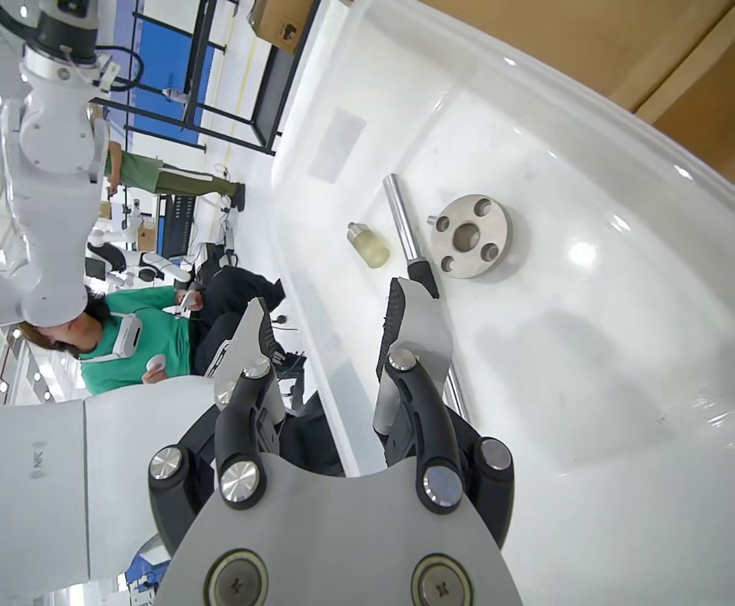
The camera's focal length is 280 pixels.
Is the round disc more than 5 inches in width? No
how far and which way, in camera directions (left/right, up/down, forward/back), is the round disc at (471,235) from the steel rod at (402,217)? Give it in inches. Right by 1.6 inches; down by 1.1 inches; back by 2.2 inches
